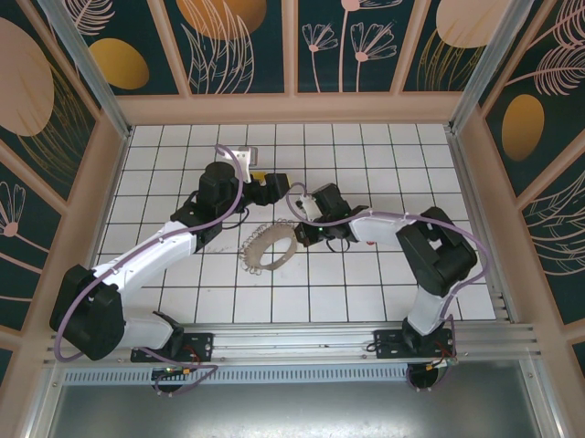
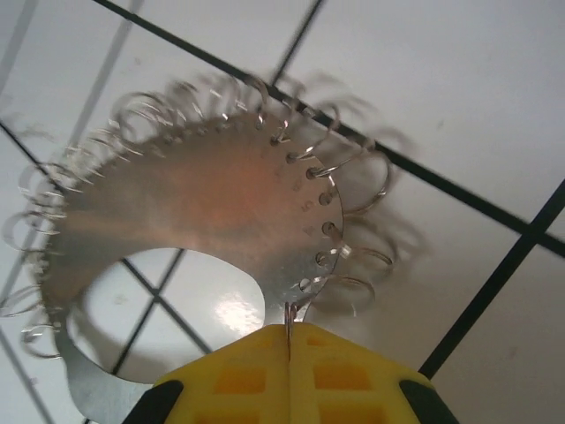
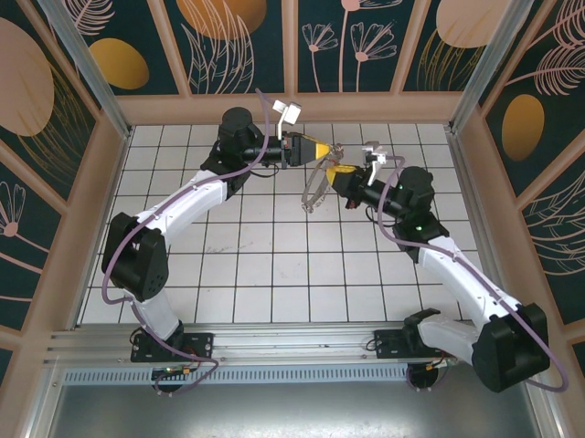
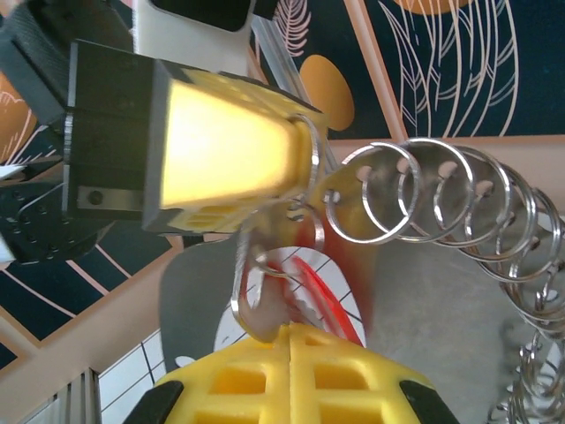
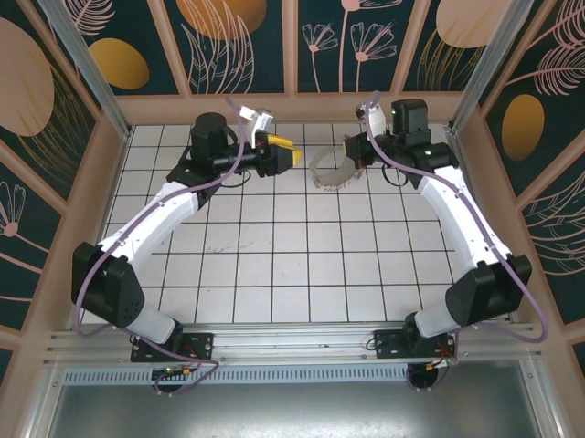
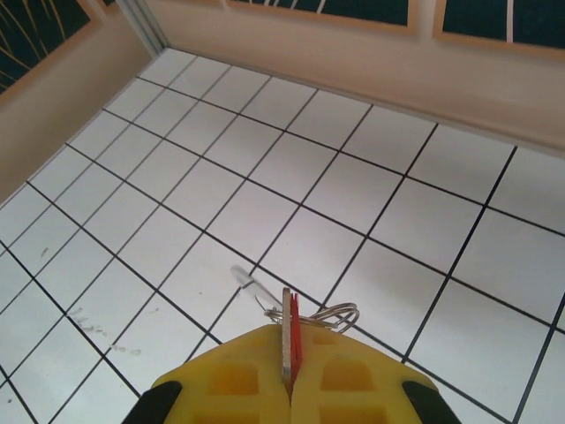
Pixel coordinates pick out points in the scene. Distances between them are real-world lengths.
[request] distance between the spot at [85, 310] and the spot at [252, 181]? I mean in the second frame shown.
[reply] 4.5 inches
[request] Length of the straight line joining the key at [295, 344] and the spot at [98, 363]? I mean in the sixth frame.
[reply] 17.8 inches
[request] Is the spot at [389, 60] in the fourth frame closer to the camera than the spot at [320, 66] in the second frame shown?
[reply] no
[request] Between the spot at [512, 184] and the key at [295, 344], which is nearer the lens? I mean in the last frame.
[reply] the key at [295, 344]
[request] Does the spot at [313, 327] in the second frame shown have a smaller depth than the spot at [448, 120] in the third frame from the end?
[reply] yes
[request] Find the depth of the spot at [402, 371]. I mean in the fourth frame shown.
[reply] 2.6 inches
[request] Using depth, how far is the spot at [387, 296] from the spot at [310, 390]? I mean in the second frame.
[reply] 2.2 inches
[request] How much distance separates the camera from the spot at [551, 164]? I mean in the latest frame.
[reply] 16.1 inches
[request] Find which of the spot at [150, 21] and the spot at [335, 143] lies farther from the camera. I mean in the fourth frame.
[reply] the spot at [335, 143]
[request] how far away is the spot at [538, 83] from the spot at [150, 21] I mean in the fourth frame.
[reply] 19.7 inches
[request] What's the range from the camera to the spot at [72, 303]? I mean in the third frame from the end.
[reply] 27.3 inches
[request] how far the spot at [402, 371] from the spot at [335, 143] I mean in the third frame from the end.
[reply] 33.3 inches
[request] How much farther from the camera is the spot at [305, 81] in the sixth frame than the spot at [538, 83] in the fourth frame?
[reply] 5.8 inches
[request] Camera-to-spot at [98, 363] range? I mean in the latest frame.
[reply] 16.9 inches
